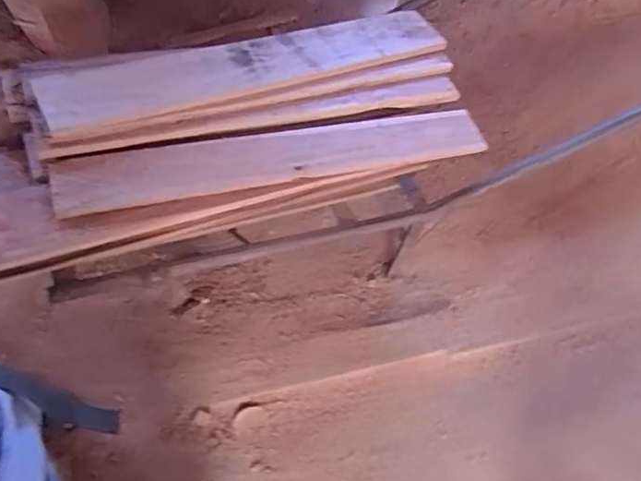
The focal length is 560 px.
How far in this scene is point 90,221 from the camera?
95.4 cm

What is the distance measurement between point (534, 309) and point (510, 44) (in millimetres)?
1018

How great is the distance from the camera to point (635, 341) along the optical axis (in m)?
1.49

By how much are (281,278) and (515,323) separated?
2.111 ft

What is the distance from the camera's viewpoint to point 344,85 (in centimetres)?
119.9

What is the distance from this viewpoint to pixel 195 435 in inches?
53.51

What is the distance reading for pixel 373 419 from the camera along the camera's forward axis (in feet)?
4.56

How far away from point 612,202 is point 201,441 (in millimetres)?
1373

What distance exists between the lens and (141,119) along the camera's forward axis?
3.395 ft

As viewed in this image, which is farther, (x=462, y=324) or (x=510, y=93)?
(x=510, y=93)

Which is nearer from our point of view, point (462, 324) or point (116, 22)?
point (462, 324)

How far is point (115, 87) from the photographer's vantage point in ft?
3.49

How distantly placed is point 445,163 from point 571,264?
477 mm

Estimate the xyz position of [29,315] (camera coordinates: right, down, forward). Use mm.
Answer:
(-735, 189, 1423)

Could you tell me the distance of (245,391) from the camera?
4.610 feet

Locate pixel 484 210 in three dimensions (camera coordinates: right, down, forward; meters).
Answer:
(0.481, -0.089, 1.622)

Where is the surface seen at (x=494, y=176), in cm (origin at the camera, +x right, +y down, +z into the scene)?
(39.5, -14.4, 125.4)

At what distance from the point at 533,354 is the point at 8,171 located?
1291 millimetres

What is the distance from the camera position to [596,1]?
2.21 meters

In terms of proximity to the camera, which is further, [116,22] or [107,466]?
[116,22]

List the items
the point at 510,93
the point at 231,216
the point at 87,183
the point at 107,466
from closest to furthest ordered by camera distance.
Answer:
the point at 87,183 < the point at 231,216 < the point at 107,466 < the point at 510,93

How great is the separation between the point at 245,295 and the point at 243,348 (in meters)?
0.15

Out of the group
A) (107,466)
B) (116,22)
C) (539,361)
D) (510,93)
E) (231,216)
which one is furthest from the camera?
(116,22)
